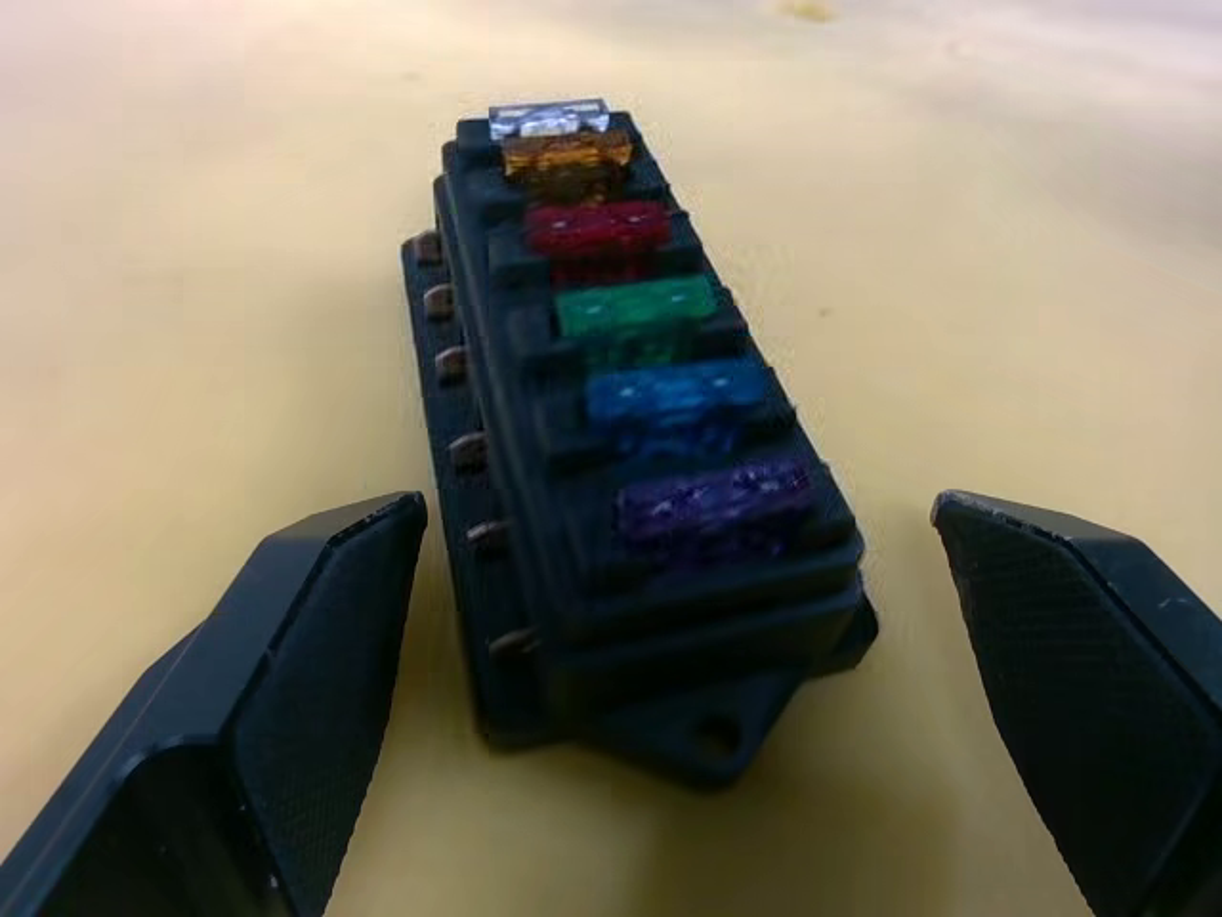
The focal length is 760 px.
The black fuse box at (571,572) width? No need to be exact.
5 cm
